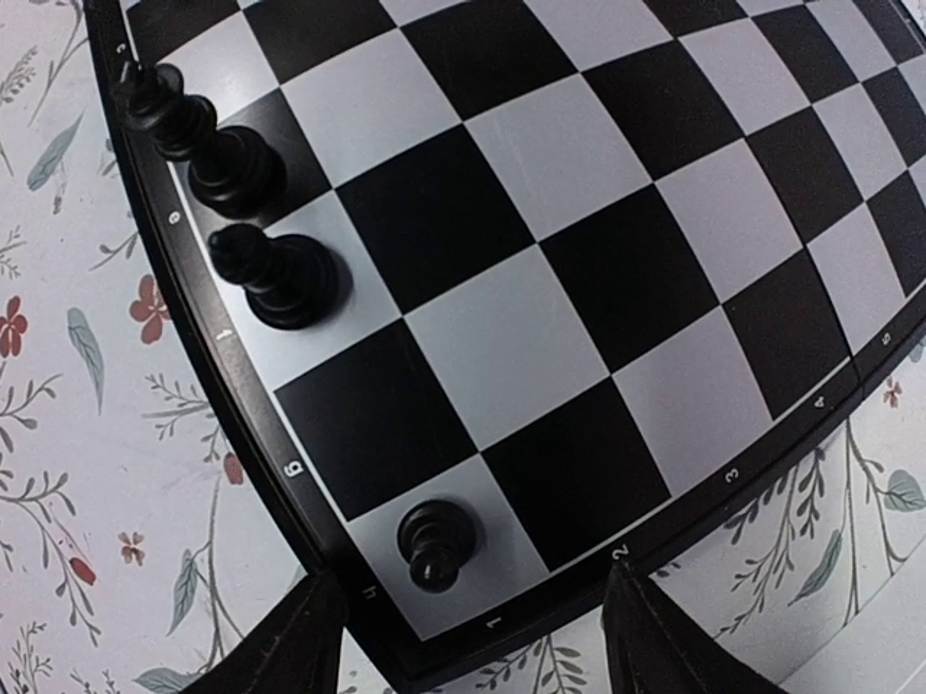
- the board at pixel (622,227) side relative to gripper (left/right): Right.
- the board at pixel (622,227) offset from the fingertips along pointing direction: 2 inches.
